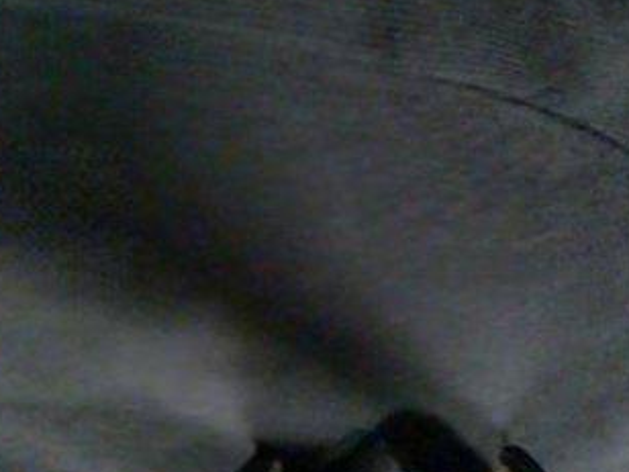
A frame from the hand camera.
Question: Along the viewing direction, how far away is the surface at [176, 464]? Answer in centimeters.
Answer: approximately 9.1 cm

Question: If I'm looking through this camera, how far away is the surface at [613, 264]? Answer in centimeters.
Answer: approximately 7.6 cm

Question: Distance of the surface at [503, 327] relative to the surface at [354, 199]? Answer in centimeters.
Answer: approximately 2.6 cm

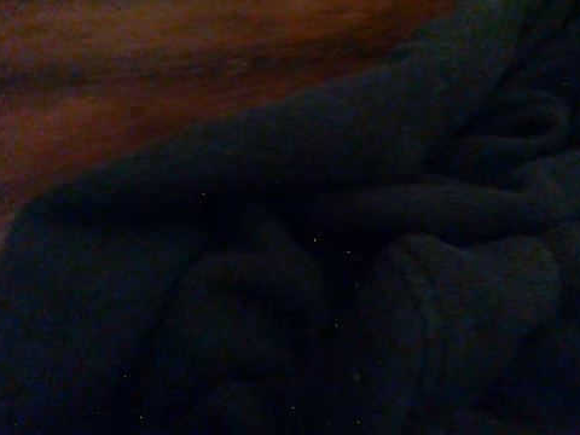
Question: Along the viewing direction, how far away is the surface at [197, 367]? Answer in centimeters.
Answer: approximately 6.5 cm

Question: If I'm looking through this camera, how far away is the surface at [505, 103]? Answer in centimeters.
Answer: approximately 9.4 cm

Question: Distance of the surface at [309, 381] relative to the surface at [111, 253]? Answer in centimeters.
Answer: approximately 3.9 cm

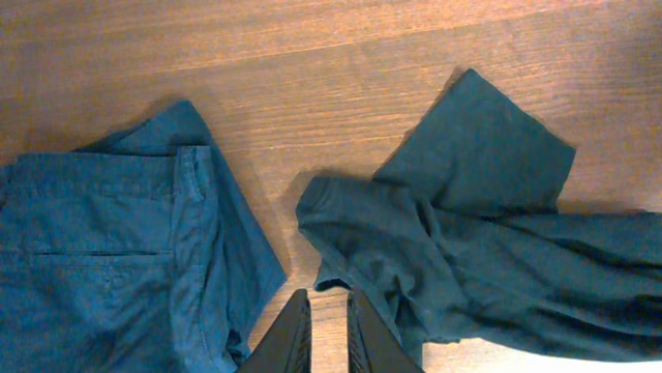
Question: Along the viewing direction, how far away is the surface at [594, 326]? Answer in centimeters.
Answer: approximately 28.6 cm

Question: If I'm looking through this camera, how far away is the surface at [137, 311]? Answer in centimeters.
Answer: approximately 31.3 cm

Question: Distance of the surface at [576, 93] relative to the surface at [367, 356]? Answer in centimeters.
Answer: approximately 36.7 cm

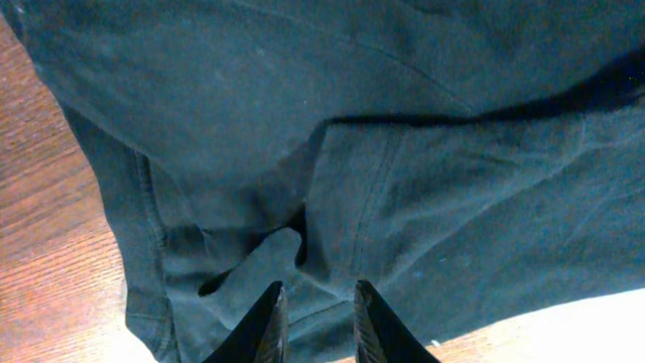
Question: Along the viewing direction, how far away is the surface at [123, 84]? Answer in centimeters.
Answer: approximately 11.3 cm

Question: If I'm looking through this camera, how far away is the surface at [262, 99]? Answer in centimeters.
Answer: approximately 11.5 cm

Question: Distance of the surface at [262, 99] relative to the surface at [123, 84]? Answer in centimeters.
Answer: approximately 4.8 cm

